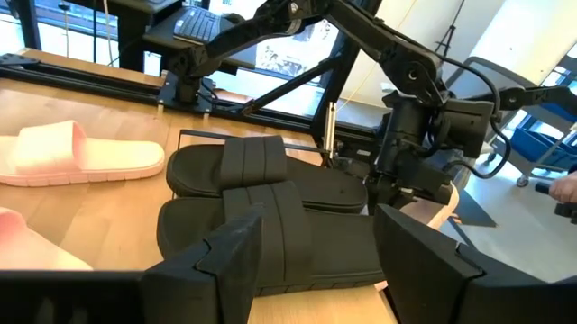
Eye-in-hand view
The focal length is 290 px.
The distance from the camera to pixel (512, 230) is 2.60 m.
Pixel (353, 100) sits 3.70 m from the camera.
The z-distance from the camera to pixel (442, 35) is 3.27 m.
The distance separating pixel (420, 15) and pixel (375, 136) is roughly 2.93 m.
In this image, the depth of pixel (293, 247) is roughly 0.23 m.
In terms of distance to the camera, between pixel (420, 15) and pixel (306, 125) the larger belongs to pixel (420, 15).
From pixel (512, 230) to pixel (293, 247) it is 3.15 m.
